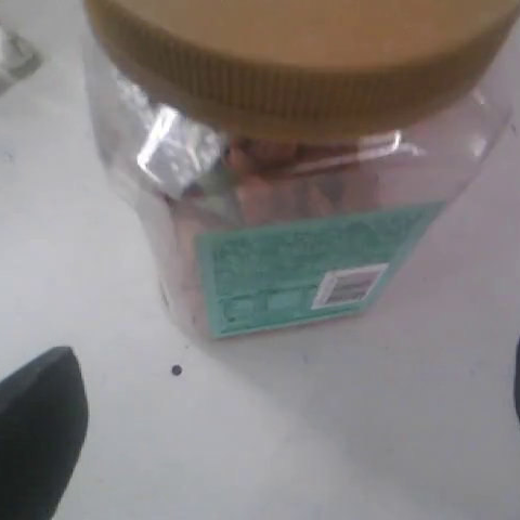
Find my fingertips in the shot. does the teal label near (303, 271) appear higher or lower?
In the shot, the teal label near (303, 271) appears higher than the fingertips.
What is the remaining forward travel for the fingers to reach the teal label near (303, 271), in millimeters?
The teal label near (303, 271) is 37 mm ahead.
